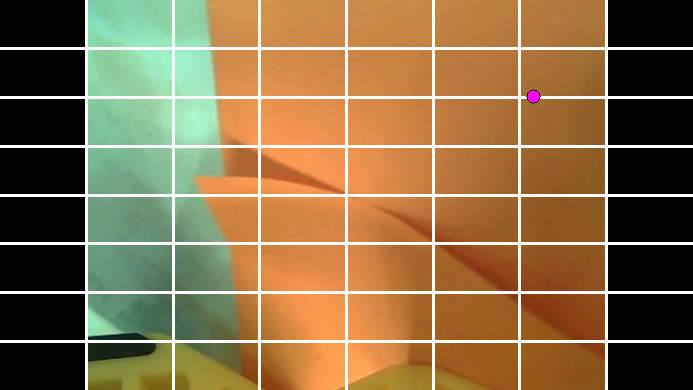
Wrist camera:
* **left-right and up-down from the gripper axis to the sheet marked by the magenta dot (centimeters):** 1.5 right and 5.9 up
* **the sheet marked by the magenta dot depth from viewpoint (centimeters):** 6.1
